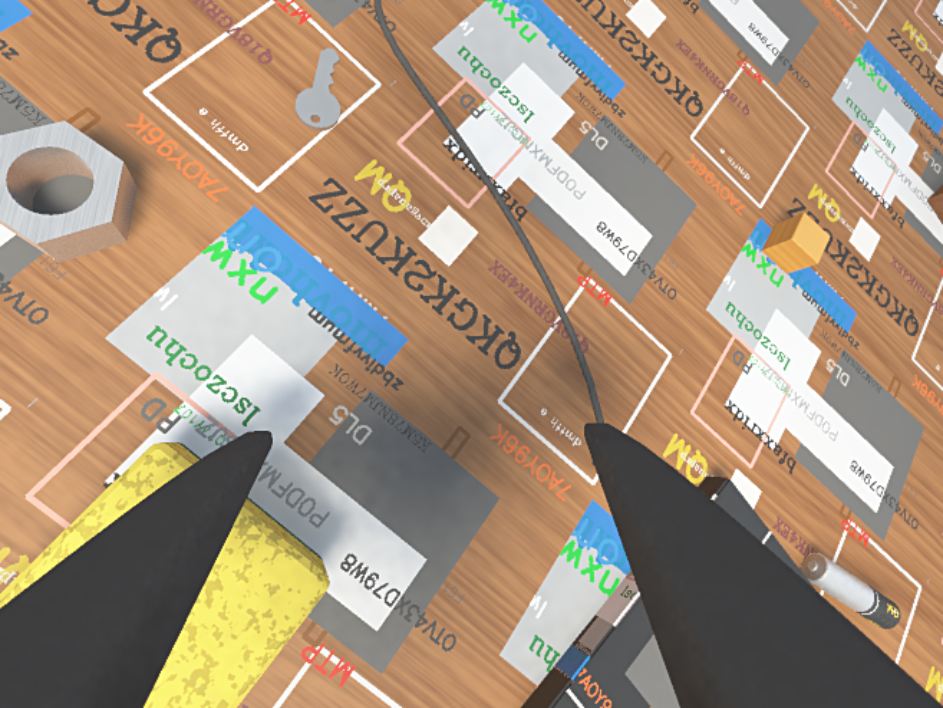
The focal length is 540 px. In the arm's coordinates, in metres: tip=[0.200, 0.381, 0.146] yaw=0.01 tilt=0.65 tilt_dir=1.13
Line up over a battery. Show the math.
Battery: pixel (850, 590)
Spot straight below the gripper: (385, 436)
Gap right in the image ≈ 0.220 m
Gap up in the image ≈ -0.076 m
Image right, in the arm's axes = (cos(yaw), sin(yaw)) = (cos(0.01), sin(0.01)) = (1.000, 0.010)
Image up, in the arm's axes = (-sin(yaw), cos(yaw)) = (-0.010, 1.000)
Move = gap right × image right + gap up × image up = 0.220 × (1.000, 0.010) + (-0.076) × (-0.010, 1.000) = (0.221, -0.074) m
Goal = tip + move = (0.200, 0.381) + (0.221, -0.074) = (0.421, 0.307) m
Length of the move = √(0.221² + (-0.074)²) = 0.233 m
Lined up already (within 0.02 m)? 0.233 ≥ 0.02, so no
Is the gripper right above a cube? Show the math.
Cube: pixel (795, 243)
Spot straight below the gripper: (385, 436)
Gap right in the image ≈ 0.213 m
Gap up in the image ≈ 0.095 m
Image right, in the arm's axes = (cos(yaw), sin(yaw)) = (cos(0.01), sin(0.01)) = (1.000, 0.010)
Image up, in the arm's axes = (-sin(yaw), cos(yaw)) = (-0.010, 1.000)
Move = gap right × image right + gap up × image up = 0.213 × (1.000, 0.010) + 0.095 × (-0.010, 1.000) = (0.212, 0.097) m
Goal = tip + move = (0.200, 0.381) + (0.212, 0.097) = (0.412, 0.478) m
Length of the move = √(0.212² + 0.097²) = 0.233 m
Lined up (within 0.02 m)? 0.233 ≥ 0.02, so no
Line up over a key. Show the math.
Key: pixel (320, 96)
Spot straight below the gripper: (385, 436)
Gap right in the image ≈ -0.030 m
Gap up in the image ≈ 0.144 m
Image right, in the arm's axes = (cos(yaw), sin(yaw)) = (cos(0.01), sin(0.01)) = (1.000, 0.010)
Image up, in the arm's axes = (-sin(yaw), cos(yaw)) = (-0.010, 1.000)
Move = gap right × image right + gap up × image up = -0.030 × (1.000, 0.010) + 0.144 × (-0.010, 1.000) = (-0.031, 0.144) m
Goal = tip + move = (0.200, 0.381) + (-0.031, 0.144) = (0.169, 0.525) m
Length of the move = √((-0.031)² + 0.144²) = 0.147 m
Lined up already (within 0.02 m)? 0.147 ≥ 0.02, so no
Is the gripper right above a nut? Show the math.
Nut: pixel (42, 162)
Spot straight below the gripper: (385, 436)
Gap right in the image ≈ -0.122 m
Gap up in the image ≈ 0.095 m
Image right, in the arm's axes = (cos(yaw), sin(yaw)) = (cos(0.01), sin(0.01)) = (1.000, 0.010)
Image up, in the arm's axes = (-sin(yaw), cos(yaw)) = (-0.010, 1.000)
Move = gap right × image right + gap up × image up = -0.122 × (1.000, 0.010) + 0.095 × (-0.010, 1.000) = (-0.123, 0.094) m
Goal = tip + move = (0.200, 0.381) + (-0.123, 0.094) = (0.077, 0.475) m
Length of the move = √((-0.123)² + 0.094²) = 0.155 m
Lined up (within 0.02 m)? 0.155 ≥ 0.02, so no
